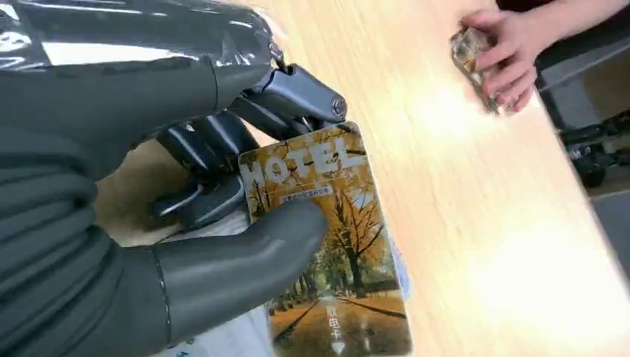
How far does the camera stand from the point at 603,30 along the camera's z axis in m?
0.591

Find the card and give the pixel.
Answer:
[334, 245]

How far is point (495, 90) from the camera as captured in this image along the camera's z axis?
1.094 feet
